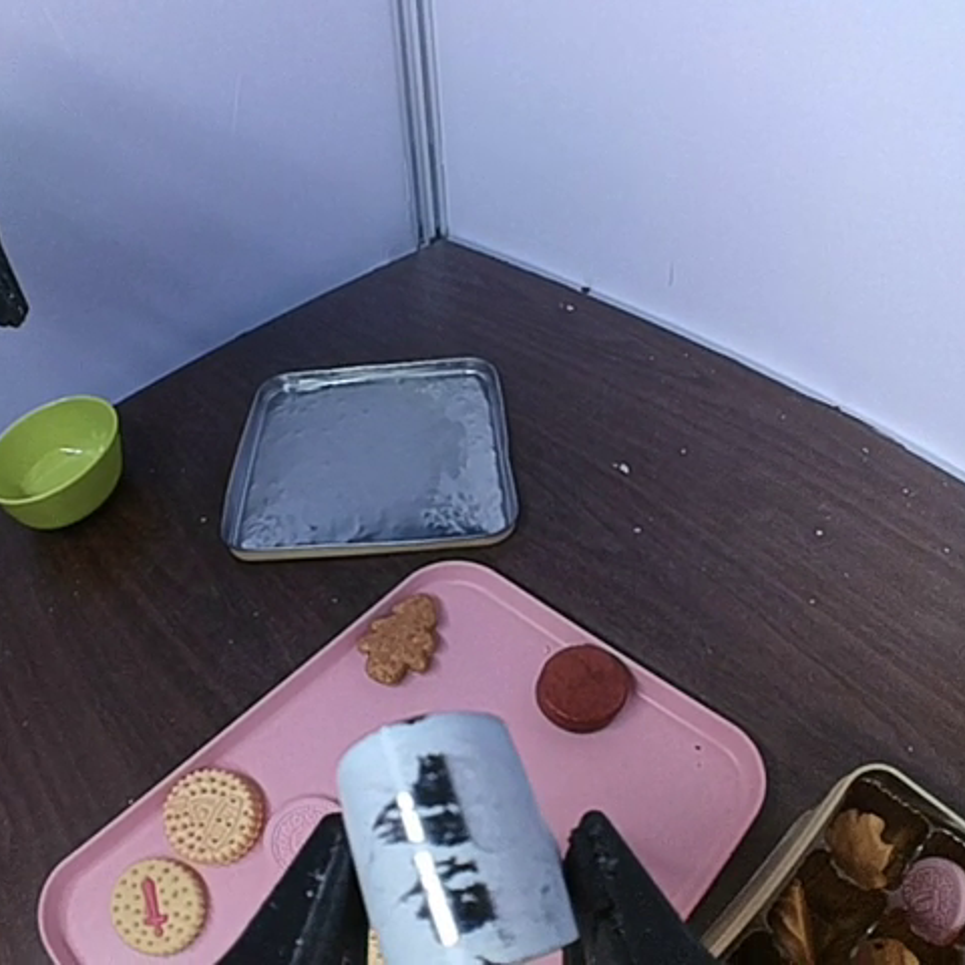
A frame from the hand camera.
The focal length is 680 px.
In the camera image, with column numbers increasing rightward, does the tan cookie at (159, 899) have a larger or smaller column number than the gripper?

smaller

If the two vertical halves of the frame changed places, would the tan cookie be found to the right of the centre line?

yes

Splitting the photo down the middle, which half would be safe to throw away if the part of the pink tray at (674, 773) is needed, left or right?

left

